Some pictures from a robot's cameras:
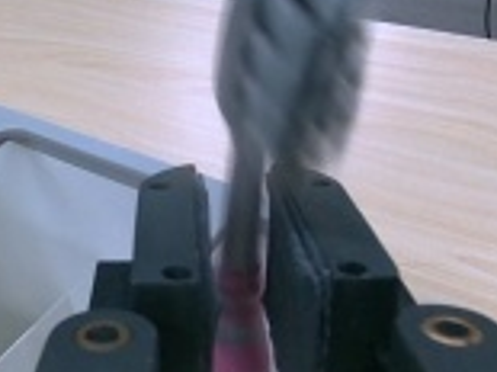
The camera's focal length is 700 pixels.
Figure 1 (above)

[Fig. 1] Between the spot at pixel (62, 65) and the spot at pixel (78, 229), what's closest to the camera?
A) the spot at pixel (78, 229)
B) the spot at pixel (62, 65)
A)
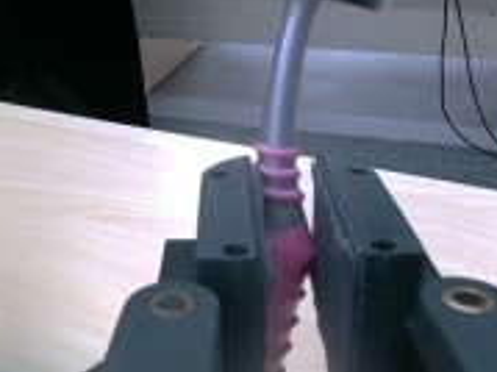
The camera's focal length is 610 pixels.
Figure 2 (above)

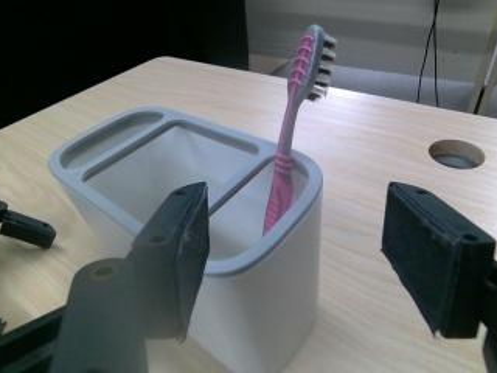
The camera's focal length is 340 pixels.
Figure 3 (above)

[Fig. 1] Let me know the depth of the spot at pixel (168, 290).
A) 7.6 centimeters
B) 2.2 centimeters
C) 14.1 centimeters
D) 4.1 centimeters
A)
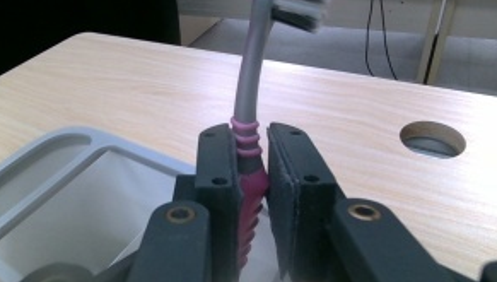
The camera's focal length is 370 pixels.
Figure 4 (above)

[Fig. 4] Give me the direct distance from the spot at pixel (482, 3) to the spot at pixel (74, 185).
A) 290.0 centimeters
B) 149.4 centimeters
B)
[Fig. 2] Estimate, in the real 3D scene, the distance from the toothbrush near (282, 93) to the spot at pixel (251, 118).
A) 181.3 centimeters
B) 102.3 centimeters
A)
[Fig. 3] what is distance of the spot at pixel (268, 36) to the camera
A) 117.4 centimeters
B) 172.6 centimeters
B)
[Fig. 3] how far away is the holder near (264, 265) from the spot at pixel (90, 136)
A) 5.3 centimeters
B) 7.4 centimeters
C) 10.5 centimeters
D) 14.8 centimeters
D)
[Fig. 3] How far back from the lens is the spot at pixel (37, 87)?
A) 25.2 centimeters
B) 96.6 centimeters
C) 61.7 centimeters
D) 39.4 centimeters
B)
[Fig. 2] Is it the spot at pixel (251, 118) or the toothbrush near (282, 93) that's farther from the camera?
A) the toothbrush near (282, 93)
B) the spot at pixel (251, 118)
B)
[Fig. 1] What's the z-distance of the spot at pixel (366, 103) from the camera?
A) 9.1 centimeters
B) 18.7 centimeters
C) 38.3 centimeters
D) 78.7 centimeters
C)
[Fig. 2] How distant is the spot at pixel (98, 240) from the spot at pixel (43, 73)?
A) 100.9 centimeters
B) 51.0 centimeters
A)
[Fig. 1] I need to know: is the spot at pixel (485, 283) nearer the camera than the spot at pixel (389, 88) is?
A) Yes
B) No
A)
